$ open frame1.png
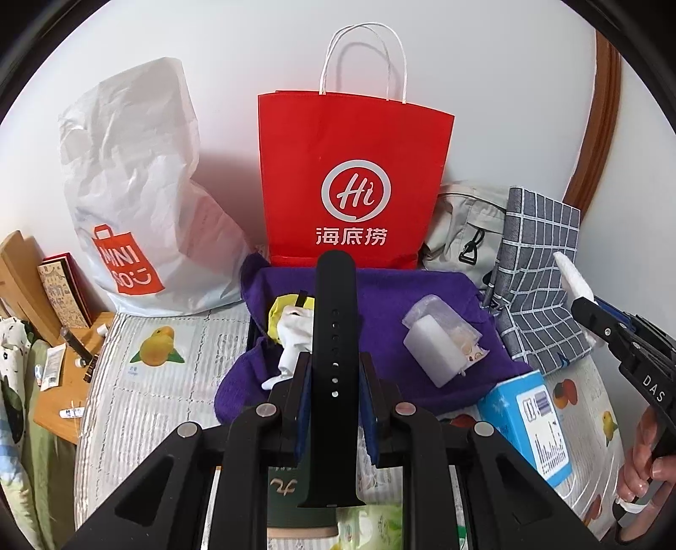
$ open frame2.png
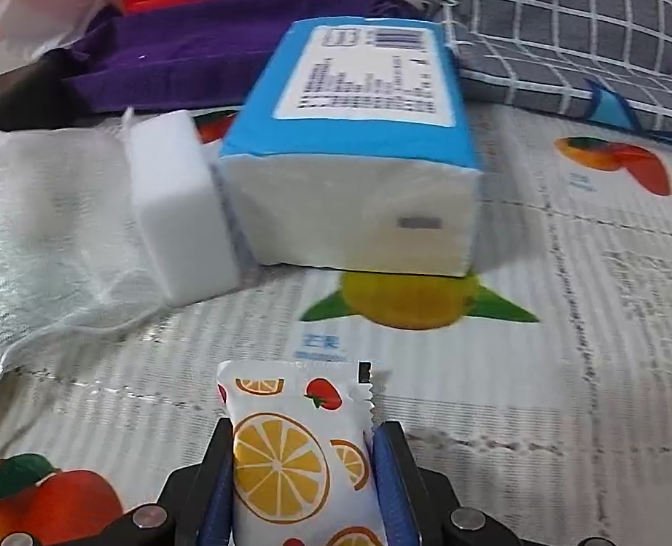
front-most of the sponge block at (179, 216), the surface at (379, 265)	sponge block at (179, 216)
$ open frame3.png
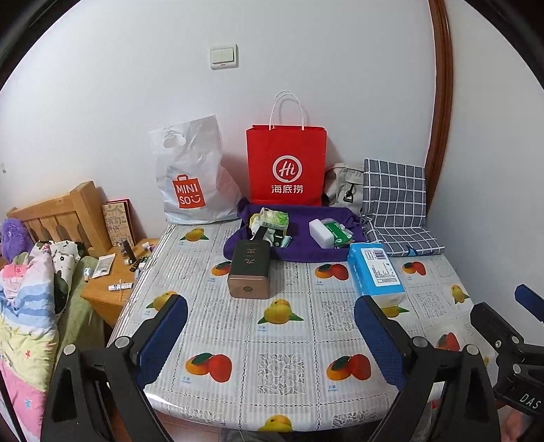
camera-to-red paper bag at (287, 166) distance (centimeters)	61
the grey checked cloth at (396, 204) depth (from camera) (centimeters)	61
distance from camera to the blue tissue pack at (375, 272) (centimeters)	41
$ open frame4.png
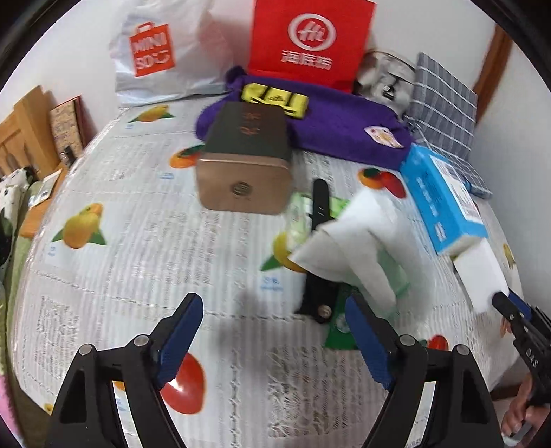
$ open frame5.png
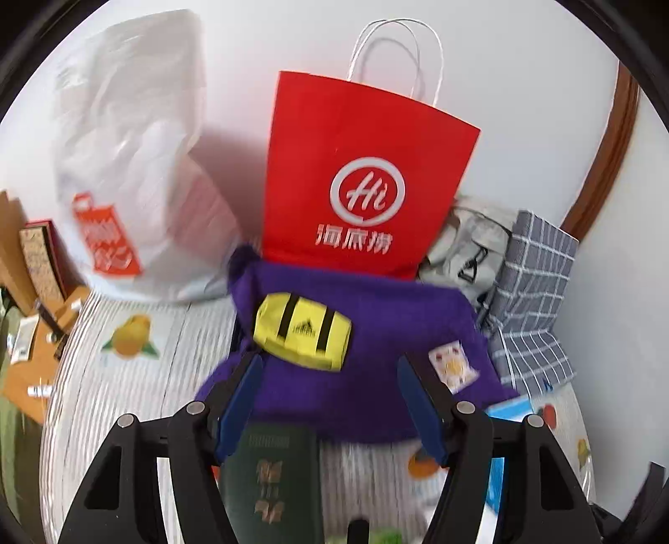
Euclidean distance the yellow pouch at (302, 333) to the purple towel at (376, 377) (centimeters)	10
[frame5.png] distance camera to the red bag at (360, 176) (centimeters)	26
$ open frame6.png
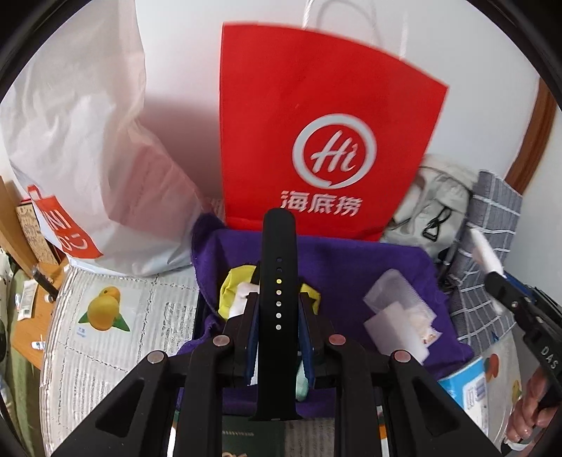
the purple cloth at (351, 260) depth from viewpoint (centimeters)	29
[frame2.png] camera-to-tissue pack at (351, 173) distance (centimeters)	14
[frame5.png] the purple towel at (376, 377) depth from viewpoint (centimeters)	29
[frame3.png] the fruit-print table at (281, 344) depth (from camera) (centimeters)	34
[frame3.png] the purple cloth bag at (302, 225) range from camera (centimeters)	64
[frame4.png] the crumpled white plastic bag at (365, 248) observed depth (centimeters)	14
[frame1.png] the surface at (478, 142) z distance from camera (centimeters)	37
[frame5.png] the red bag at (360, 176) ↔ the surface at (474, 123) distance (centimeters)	26
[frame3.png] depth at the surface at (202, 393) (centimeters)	25
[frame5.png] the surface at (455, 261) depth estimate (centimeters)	38
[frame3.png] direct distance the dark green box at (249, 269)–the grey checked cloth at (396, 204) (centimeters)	51
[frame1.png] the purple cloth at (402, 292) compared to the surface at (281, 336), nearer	surface at (281, 336)
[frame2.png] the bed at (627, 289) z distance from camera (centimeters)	17
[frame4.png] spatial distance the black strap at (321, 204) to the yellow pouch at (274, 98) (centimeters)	25
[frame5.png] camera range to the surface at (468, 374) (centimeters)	31
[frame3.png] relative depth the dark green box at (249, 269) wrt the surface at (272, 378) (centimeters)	13
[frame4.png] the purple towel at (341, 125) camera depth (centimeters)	35
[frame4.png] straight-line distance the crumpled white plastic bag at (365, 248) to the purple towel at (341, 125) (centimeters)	30
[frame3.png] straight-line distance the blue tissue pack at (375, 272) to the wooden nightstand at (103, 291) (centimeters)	90
